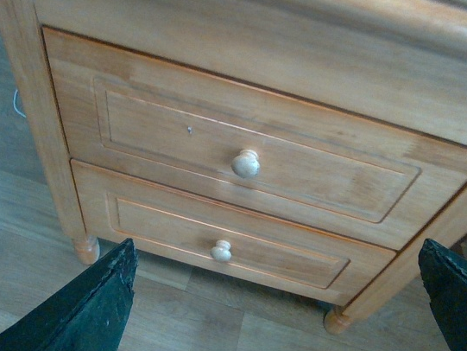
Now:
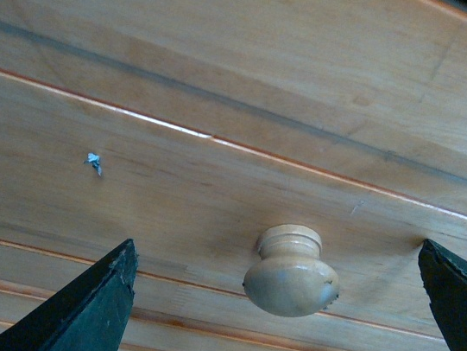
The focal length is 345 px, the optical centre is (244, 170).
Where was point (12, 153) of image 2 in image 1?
[167, 128]
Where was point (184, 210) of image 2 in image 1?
[214, 145]
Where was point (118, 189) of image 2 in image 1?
[195, 138]
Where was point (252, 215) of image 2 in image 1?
[234, 146]
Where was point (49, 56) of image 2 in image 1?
[180, 103]
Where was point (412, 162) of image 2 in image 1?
[271, 126]
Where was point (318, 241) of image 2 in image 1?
[255, 154]
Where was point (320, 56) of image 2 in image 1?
[238, 101]
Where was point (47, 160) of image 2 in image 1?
[176, 130]
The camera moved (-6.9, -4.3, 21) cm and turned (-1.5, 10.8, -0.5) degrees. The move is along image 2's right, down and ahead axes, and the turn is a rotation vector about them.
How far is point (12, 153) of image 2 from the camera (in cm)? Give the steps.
Match in image 1: (167, 128)
Lens distortion: small
Corrected for the turn = (167, 128) rotated by (1.5, -10.8, 0.5) degrees = (95, 115)
Shift in x = 95 - 12 = 83 px
Pixels from centre = 95 - 244 = -149 px
Depth = (focal length * move right - pixels from centre * move ahead) / shift = (345 * (-6.9) - (-149) * 21) / 83 = (-2380.5 - (-3129)) / 83 = 748.5 / 83 = 9.0 cm
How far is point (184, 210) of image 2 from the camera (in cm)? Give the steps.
Match in image 1: (214, 145)
Lens distortion: small
Corrected for the turn = (214, 145) rotated by (1.5, -10.8, 0.5) degrees = (147, 134)
Shift in y = 134 - 210 = -76 px
Pixels from centre = 134 - 170 = -36 px
Depth = (focal length * move down - pixels from centre * move ahead) / shift = (345 * (-4.3) - (-36) * 21) / (-76) = (-1483.5 - (-756)) / (-76) = -727.5 / (-76) = 9.6 cm
